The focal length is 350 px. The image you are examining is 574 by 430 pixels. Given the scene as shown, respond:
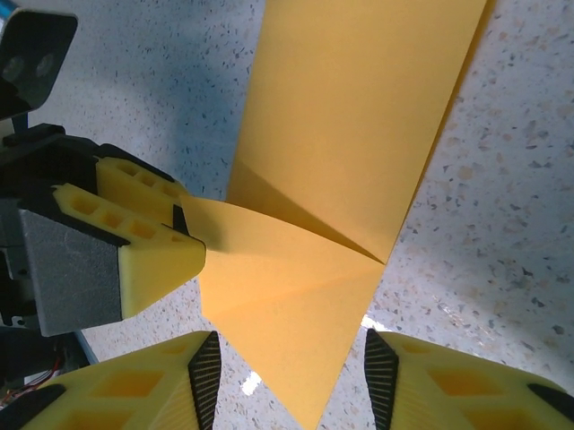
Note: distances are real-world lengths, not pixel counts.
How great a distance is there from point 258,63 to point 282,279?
0.103 m

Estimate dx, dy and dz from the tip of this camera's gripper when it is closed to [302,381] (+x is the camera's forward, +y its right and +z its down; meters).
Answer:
(0.066, 0.005, 0.040)

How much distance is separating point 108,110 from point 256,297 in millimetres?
239

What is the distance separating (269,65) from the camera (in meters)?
0.162

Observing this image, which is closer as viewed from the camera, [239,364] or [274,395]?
[274,395]

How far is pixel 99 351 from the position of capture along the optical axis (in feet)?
1.240

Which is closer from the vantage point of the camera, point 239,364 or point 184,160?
point 239,364

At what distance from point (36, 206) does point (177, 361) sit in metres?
0.086

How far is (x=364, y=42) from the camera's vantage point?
0.413ft

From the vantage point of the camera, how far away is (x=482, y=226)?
0.336 ft

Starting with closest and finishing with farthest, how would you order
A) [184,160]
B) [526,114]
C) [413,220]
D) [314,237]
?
[526,114] < [413,220] < [314,237] < [184,160]

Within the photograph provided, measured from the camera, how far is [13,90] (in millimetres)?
130

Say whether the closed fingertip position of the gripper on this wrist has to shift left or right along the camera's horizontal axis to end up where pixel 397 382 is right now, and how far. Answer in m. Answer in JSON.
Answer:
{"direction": "right", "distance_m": 0.020}

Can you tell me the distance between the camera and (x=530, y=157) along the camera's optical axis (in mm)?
93

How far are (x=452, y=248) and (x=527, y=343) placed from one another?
0.105 feet

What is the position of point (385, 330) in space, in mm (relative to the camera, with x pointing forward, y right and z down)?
(128, 35, 41)

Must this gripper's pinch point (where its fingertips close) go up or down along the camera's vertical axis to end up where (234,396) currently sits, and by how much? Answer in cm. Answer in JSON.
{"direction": "down", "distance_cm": 6.7}

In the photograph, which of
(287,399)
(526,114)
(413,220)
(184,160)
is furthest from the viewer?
(184,160)

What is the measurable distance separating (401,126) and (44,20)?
0.434 feet

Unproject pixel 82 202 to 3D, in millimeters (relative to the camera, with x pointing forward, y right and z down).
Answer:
(135, -80, -6)

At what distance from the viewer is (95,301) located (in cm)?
13.4

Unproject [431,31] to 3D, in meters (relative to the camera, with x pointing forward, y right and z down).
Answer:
(0.109, 0.045, -0.059)

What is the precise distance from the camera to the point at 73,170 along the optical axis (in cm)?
16.1

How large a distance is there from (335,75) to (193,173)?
114 mm

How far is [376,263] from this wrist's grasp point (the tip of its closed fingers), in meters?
0.050

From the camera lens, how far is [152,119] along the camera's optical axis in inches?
9.86
